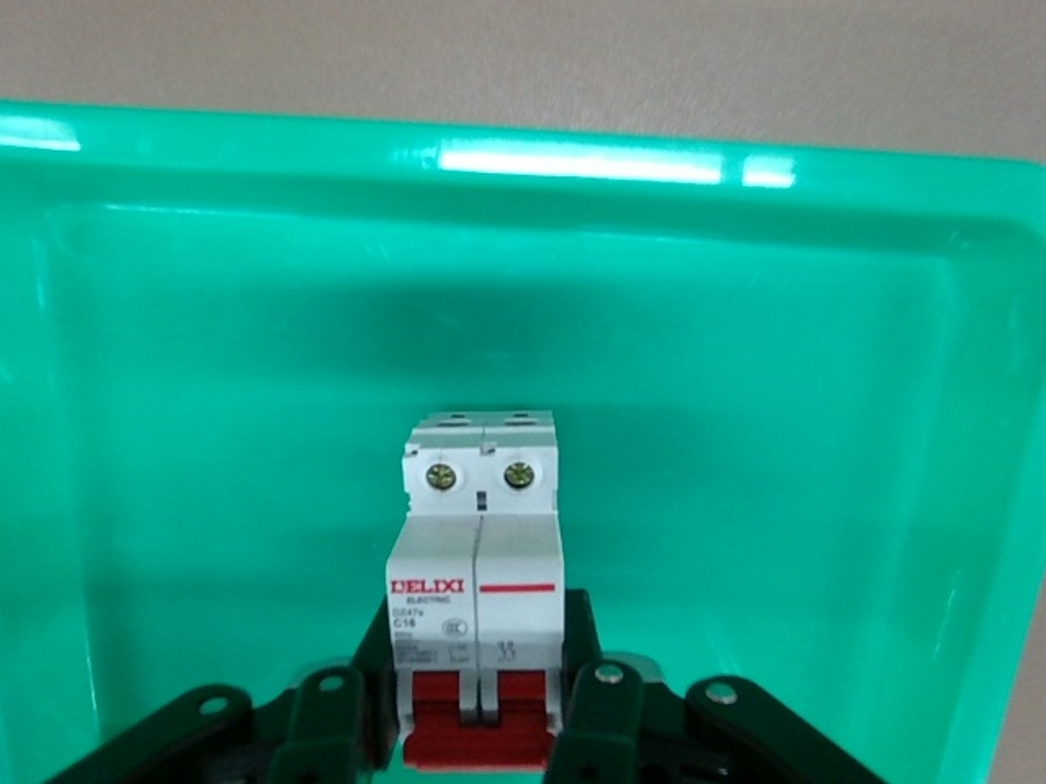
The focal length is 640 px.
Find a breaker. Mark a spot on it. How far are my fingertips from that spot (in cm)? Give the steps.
Where the fingertips would meet: pixel (485, 624), depth ~ 16.4 cm
Breaker: pixel (474, 570), depth ~ 12.6 cm
Forward = object depth - fingertip depth = 12.6 - 16.4 = -3.8 cm
Right of the fingertips ~ 0.0 cm
Down from the fingertips ~ -2.5 cm
Straight-line distance = sqrt(forward**2 + right**2 + down**2) = sqrt((-3.8)**2 + 0.0**2 + (-2.5)**2) = 4.5 cm
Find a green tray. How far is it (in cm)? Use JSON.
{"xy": [782, 343], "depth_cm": 19.7}
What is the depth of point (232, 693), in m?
0.112
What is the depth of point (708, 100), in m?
0.182
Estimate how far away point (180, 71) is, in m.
0.183
